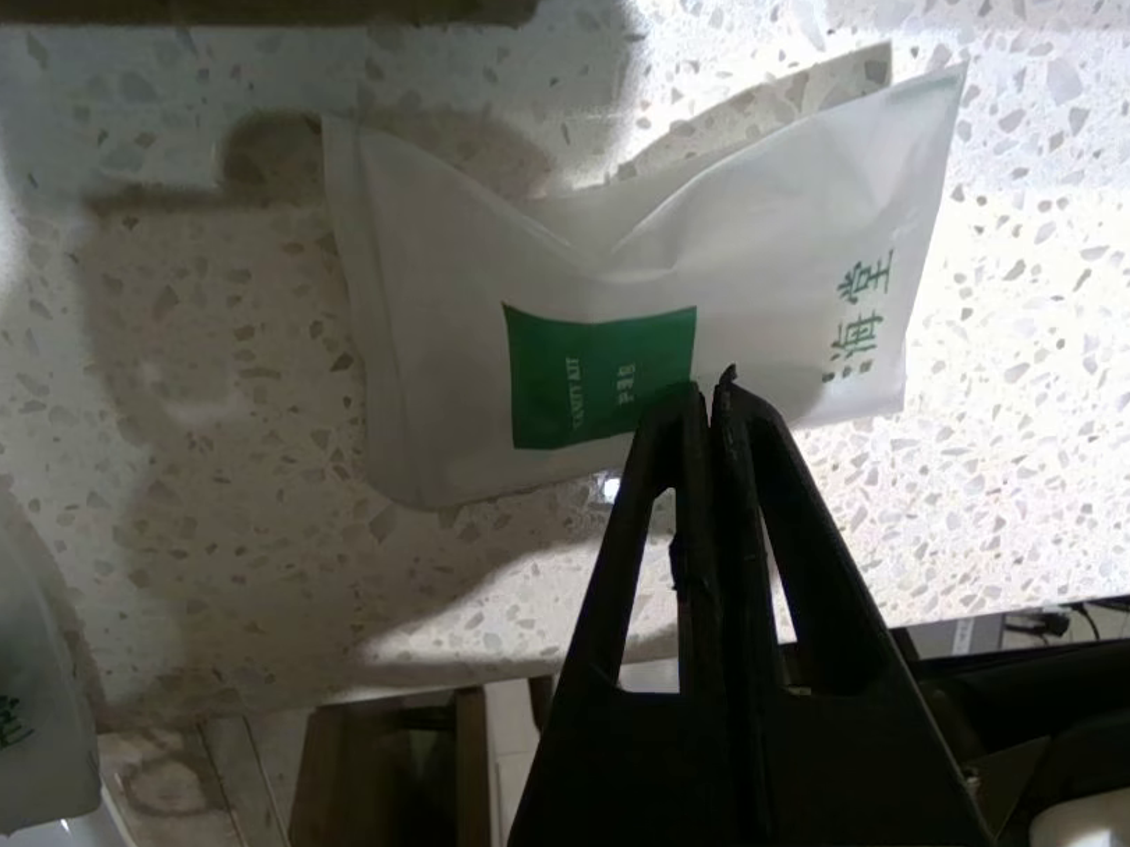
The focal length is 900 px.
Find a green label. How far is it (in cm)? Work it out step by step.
Pixel: (592, 371)
Endpoints: (510, 377), (687, 380)
Apparent span = sqrt((687 - 510)**2 + (380 - 377)**2) = 177 px
True span ~ 2.9 cm
Distance = focal length * true span / apparent span = 900 * 2.9 / 177 = 14.7 cm
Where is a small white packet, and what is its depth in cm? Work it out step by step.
Pixel: (803, 263)
Endpoints: (352, 314), (923, 268)
Apparent span = sqrt((923 - 352)**2 + (314 - 268)**2) = 573 px
True span ~ 9.4 cm
Distance = focal length * true span / apparent span = 900 * 9.4 / 573 = 14.8 cm
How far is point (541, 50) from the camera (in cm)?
12.9
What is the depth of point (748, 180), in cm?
13.3
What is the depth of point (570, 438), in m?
0.154
